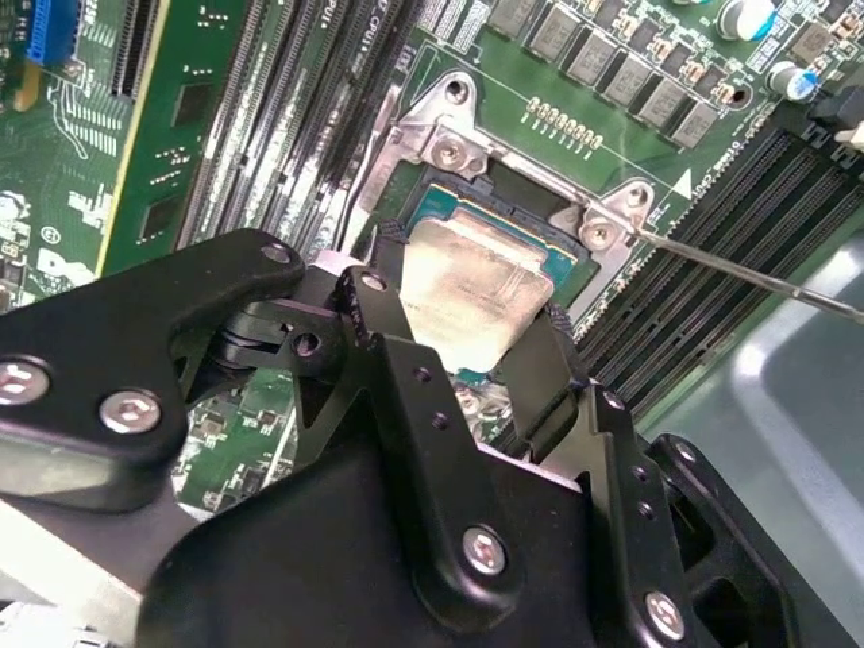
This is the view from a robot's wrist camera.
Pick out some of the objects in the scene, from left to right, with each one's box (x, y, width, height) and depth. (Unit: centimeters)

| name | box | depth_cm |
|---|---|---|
| green computer motherboard | [0, 0, 864, 513] | 10.2 |
| blue connector | [27, 0, 53, 66] | 11.6 |
| black RAM slot | [578, 113, 286, 304] | 14.2 |
| silver capacitor | [767, 61, 52, 42] | 12.1 |

